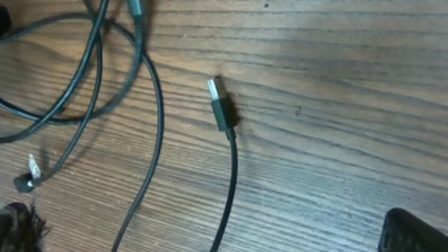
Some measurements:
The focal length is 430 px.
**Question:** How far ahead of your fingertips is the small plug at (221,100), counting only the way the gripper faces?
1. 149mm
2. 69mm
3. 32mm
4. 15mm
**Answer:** 1. 149mm

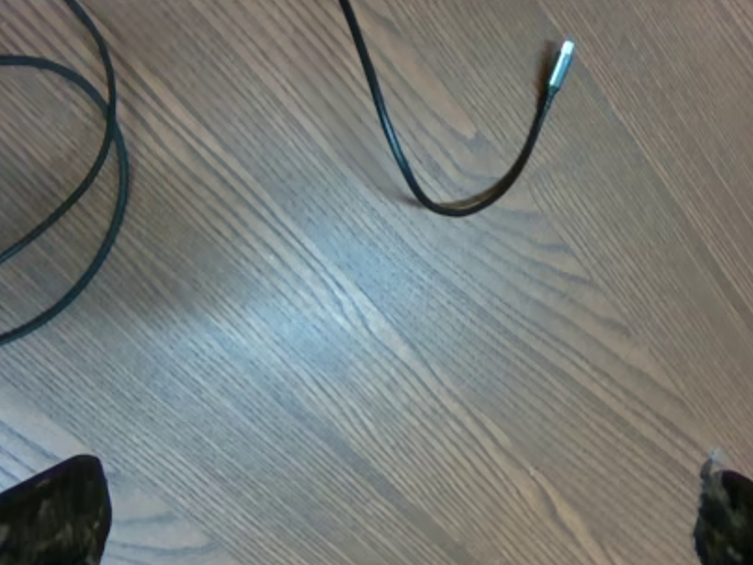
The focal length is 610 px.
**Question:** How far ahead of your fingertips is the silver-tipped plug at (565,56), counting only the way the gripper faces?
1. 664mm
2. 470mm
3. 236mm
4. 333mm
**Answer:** 4. 333mm

